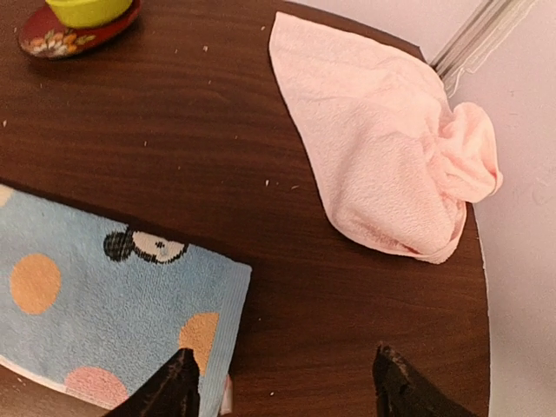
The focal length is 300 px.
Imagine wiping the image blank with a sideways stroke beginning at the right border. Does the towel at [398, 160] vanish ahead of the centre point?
yes
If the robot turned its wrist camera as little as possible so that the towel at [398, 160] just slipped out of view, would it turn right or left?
left
